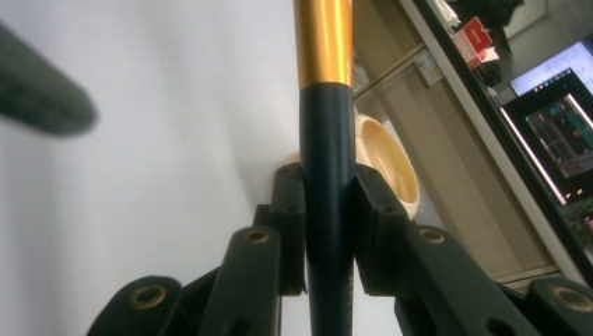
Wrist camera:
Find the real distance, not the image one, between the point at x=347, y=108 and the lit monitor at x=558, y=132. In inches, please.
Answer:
102.0 inches.
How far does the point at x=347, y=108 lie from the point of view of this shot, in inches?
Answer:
3.4 inches.
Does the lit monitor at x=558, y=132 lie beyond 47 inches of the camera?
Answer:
Yes.
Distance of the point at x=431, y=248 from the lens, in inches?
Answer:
2.5 inches.
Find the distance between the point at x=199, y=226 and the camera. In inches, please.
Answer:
8.4 inches.
